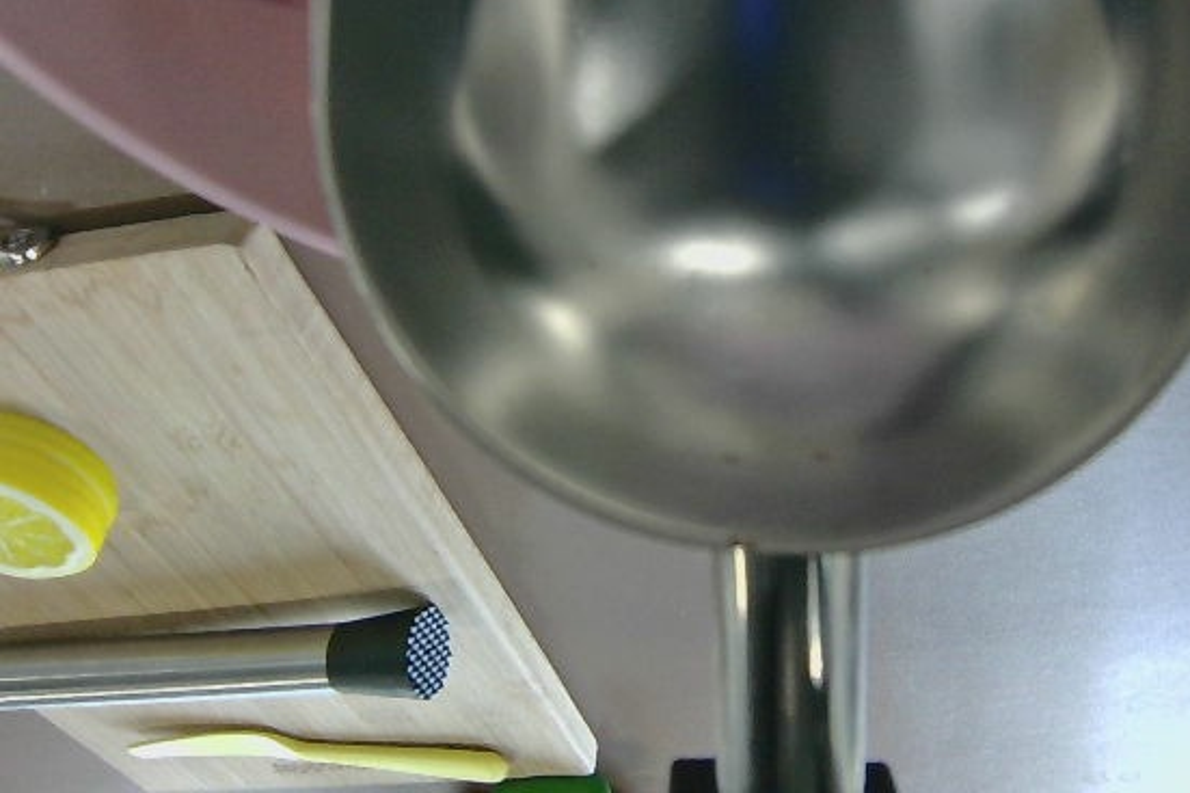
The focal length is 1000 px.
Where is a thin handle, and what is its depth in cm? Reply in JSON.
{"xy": [789, 608], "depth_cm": 10.9}
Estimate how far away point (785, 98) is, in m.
0.115
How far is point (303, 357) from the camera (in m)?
0.281
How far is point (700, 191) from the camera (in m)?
0.117
